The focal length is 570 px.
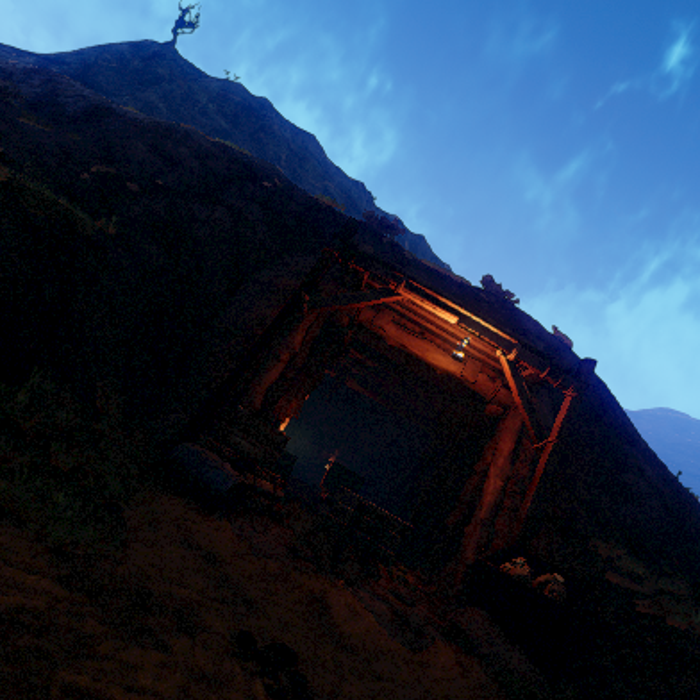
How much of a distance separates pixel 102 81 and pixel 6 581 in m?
39.9

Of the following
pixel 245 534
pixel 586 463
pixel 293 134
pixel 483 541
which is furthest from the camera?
pixel 293 134

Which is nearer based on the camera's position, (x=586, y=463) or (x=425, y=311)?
(x=425, y=311)

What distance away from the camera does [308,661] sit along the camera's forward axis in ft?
14.2

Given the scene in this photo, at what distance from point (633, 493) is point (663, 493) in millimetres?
881

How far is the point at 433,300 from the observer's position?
9.68 metres

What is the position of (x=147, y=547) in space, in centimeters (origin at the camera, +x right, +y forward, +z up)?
(-178, 496, -176)

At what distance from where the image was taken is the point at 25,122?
13.1m

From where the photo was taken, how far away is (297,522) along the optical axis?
754 centimetres

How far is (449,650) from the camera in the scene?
22.0 ft

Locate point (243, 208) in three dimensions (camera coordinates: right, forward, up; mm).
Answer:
(-2436, 13722, 3229)

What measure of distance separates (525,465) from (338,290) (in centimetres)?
518

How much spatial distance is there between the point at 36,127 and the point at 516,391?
11.6m

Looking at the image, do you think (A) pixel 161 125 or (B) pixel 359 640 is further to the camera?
(A) pixel 161 125

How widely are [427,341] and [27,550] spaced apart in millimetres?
9241

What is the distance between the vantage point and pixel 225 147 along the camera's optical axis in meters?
17.0

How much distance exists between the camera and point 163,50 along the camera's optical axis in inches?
1598

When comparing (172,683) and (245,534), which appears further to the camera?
(245,534)

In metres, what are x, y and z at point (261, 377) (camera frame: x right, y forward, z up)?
(-1.58, 10.36, -0.54)

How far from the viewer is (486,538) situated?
9.83 metres

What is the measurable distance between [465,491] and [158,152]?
11.5 m

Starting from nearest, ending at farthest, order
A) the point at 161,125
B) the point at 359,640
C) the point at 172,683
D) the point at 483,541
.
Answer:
1. the point at 172,683
2. the point at 359,640
3. the point at 483,541
4. the point at 161,125

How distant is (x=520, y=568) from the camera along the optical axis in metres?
7.84
